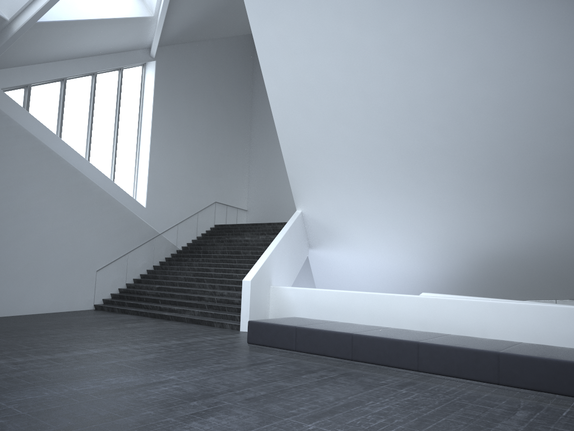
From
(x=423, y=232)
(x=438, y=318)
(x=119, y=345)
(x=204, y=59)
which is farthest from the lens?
(x=204, y=59)

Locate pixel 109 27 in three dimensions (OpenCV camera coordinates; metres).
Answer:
(-5.46, -5.76, 15.26)

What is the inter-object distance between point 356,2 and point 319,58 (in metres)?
1.98

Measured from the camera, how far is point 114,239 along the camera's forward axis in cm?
1748

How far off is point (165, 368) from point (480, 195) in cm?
870

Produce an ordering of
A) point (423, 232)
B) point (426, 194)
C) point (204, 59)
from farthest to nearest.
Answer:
point (204, 59) → point (423, 232) → point (426, 194)

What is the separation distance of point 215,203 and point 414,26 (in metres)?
15.4

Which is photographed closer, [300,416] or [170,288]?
[300,416]

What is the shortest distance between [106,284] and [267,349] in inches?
385

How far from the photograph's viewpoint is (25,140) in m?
14.1

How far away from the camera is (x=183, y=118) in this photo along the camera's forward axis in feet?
70.2

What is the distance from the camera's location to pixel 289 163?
1638 centimetres

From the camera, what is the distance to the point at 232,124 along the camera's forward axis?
25587 mm

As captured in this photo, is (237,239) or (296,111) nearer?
(296,111)

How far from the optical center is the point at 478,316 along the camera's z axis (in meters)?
10.6

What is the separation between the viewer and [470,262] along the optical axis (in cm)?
1455

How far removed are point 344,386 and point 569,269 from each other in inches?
331

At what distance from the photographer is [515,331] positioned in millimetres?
10130

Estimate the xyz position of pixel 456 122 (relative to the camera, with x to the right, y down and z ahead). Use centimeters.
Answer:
(381, -209, 1122)

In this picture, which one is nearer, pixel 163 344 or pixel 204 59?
pixel 163 344

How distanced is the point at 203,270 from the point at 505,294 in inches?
390

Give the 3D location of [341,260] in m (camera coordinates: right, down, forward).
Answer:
(2.08, 1.74, 19.12)

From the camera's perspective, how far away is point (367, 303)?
12266 mm
